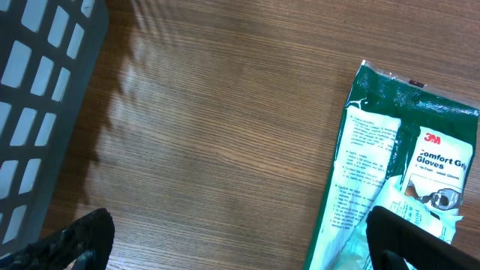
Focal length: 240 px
Which way should the grey plastic basket @ [52, 29] slide to get farther from the centre of the photo, left or right? Answer: left
For the green glove package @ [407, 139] to come late in a sideways sweep across the picture, which side should the sweep start on, left or right? Answer: left
